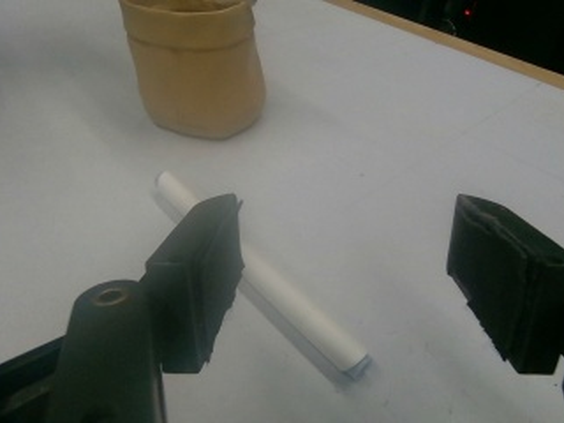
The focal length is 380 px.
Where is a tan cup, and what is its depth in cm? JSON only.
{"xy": [192, 39], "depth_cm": 21.0}
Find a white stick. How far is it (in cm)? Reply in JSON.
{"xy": [330, 339], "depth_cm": 14.3}
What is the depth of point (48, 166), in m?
0.22
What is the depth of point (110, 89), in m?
0.29
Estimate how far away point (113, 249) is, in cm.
18.1
